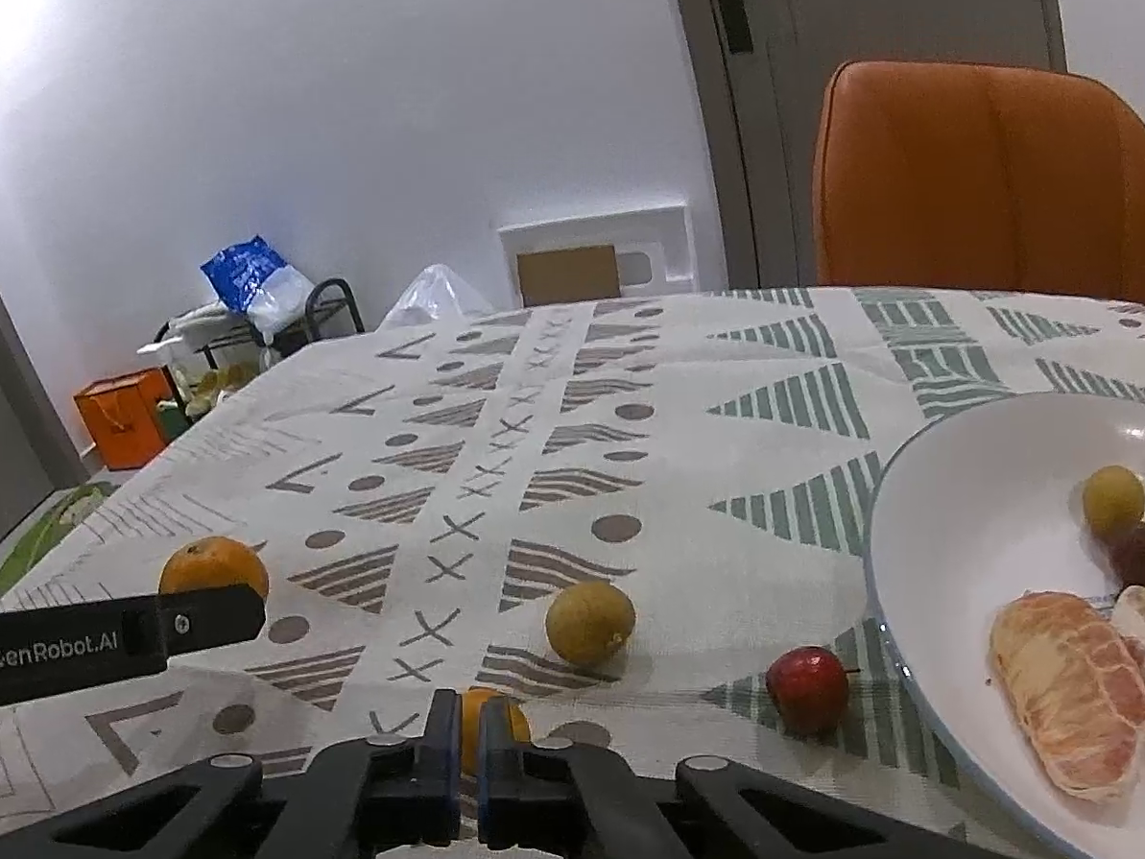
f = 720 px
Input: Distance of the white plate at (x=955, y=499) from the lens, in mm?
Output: 199 millimetres
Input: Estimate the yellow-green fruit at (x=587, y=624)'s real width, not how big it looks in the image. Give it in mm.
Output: 26 millimetres
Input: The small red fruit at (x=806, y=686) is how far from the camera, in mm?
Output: 171 millimetres
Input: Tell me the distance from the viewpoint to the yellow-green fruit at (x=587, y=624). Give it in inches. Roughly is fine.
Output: 8 inches
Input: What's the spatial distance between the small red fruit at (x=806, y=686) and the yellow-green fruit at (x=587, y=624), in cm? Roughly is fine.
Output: 7 centimetres
